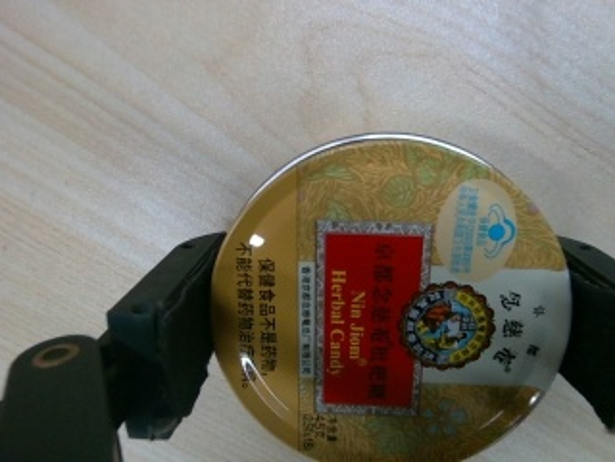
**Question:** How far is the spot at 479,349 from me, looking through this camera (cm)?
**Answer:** It's about 7.0 cm away.

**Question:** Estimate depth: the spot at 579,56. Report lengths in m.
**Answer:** Around 0.086 m.

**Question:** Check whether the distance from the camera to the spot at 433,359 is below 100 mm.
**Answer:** Yes.

